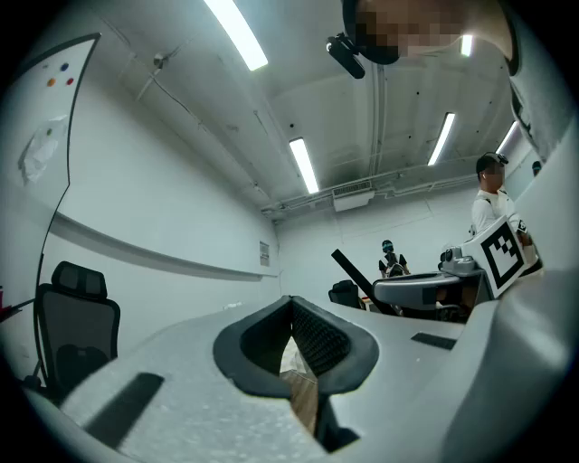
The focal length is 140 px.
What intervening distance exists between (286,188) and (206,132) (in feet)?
6.565

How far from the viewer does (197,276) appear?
154.4 centimetres

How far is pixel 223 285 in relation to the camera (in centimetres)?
191.9

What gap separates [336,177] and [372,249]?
1.893 meters

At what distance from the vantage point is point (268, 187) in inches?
117.70

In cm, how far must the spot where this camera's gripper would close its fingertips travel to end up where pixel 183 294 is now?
186.4

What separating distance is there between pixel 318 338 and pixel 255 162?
2699 mm

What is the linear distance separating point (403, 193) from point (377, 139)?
1.521 metres

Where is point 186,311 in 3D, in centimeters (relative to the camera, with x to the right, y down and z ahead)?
(-121.0, 97.2, 123.9)

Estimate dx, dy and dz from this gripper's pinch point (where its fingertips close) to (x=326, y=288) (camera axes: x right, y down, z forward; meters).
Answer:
(0.854, 1.329, 2.891)

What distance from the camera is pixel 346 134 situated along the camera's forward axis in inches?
78.61

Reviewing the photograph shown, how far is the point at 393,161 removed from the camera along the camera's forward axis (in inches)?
100.25

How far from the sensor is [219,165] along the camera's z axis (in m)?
2.059

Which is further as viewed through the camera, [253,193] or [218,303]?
[253,193]

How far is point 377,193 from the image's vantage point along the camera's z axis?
2.812 metres

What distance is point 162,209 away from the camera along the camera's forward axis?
3.829 ft

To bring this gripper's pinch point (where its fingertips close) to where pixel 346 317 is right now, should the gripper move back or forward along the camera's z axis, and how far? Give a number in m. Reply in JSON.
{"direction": "back", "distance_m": 0.041}

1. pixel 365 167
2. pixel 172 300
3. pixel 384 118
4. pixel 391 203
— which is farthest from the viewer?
pixel 391 203

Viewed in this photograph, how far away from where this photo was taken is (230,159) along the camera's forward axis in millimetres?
1996

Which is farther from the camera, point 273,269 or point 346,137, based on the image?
point 273,269

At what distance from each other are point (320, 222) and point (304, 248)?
2.690 feet

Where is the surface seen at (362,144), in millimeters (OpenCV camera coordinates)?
(1384, -1622, 2163)

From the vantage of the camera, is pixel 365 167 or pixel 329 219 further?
pixel 329 219

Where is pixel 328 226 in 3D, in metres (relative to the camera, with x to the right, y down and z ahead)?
(1.022, -0.075, 3.455)

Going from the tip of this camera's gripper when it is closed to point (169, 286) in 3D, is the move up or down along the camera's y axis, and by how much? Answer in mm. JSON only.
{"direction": "down", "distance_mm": 578}

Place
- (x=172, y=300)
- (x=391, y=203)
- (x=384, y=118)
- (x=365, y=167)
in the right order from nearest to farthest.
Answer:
(x=172, y=300) → (x=384, y=118) → (x=365, y=167) → (x=391, y=203)

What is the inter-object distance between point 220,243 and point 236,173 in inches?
50.60
